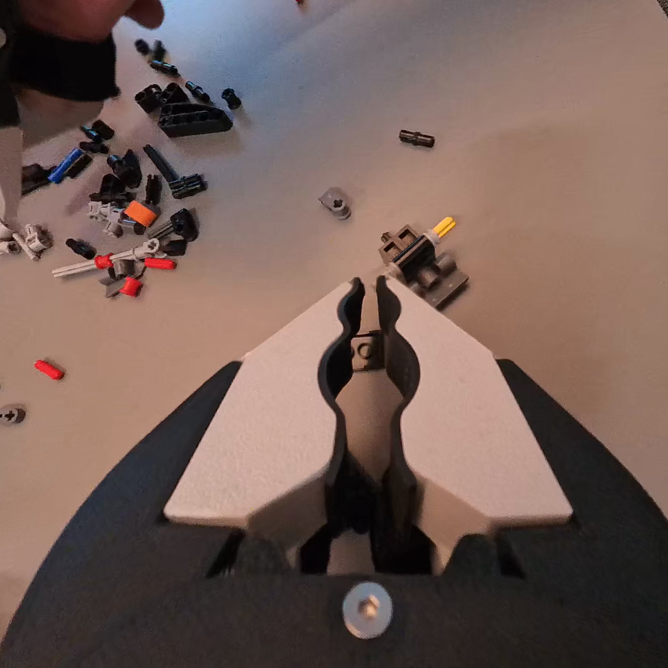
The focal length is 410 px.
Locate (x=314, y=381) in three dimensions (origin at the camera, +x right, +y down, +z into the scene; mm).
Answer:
(-3, 10, 90)

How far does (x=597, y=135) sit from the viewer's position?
0.16m

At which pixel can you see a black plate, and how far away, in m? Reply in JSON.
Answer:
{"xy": [366, 351], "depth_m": 0.166}

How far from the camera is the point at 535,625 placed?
0.153 ft

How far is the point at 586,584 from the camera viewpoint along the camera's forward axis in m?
0.05

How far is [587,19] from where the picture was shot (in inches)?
6.93

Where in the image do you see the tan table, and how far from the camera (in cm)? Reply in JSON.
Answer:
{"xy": [571, 205], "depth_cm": 15.9}

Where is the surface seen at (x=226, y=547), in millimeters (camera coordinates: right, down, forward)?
(-15, 31, 62)

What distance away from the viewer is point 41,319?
226 mm

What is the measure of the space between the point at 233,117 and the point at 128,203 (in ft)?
0.23

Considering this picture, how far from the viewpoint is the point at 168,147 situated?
0.758 feet

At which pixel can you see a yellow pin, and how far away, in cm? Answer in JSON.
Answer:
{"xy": [444, 227], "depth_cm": 15.6}

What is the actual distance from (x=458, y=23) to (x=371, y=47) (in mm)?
45

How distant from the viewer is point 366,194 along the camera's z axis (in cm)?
18.8

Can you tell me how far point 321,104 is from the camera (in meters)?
0.21
